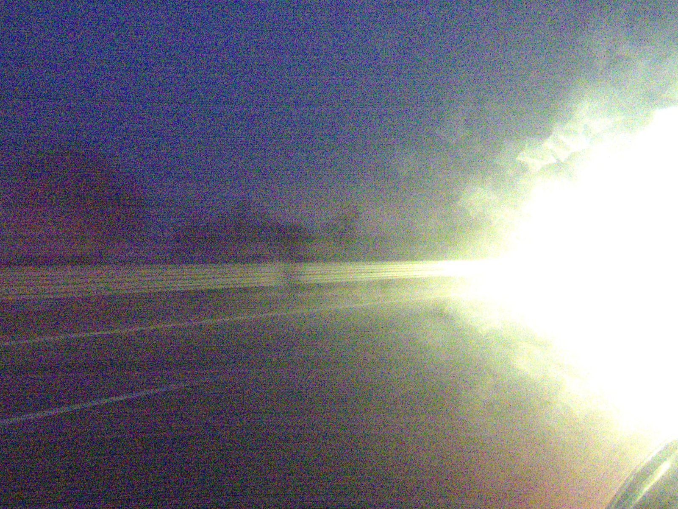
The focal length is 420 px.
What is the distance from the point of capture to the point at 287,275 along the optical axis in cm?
1430

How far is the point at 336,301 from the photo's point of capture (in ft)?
40.7

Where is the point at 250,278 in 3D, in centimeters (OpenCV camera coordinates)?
(-283, 75, 1338)

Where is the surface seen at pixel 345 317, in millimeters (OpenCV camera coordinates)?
(154, 1374, 9561)

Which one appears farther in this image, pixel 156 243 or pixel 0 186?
pixel 156 243

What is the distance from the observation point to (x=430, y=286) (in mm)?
18378

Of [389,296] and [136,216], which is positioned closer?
[389,296]

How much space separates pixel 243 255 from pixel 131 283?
21.4ft

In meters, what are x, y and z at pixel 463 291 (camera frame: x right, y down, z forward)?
(4.82, 1.36, 16.49)

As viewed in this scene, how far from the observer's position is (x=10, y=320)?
891 centimetres

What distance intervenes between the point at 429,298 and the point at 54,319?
1034 centimetres

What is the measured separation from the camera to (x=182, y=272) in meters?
11.9

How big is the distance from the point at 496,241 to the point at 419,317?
23733mm

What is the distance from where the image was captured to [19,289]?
9.28 m

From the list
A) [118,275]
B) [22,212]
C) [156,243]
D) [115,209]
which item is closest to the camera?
[118,275]

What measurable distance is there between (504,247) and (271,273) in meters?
21.9

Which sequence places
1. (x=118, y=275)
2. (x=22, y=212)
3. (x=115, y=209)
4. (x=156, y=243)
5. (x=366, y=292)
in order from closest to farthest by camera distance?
(x=118, y=275)
(x=22, y=212)
(x=156, y=243)
(x=366, y=292)
(x=115, y=209)

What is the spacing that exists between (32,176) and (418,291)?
46.1 meters

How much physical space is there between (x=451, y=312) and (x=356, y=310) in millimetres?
2404

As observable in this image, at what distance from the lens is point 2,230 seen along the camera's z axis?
1202 centimetres

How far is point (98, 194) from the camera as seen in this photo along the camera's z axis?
166 ft

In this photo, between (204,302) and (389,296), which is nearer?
(204,302)

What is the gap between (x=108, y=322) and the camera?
8.51 meters
